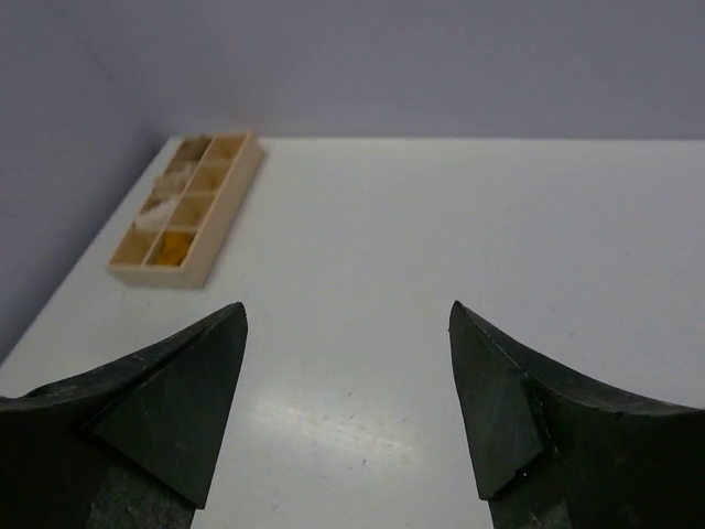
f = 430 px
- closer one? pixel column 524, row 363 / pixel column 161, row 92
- pixel column 524, row 363
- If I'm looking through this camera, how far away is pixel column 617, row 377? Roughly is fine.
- about 44 centimeters
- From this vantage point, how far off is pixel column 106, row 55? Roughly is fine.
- about 80 centimeters
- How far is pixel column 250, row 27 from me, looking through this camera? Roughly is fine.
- about 65 centimeters
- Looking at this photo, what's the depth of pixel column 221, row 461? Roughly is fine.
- about 50 centimeters
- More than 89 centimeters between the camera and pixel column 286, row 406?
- no
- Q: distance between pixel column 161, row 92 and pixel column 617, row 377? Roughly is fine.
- about 89 centimeters
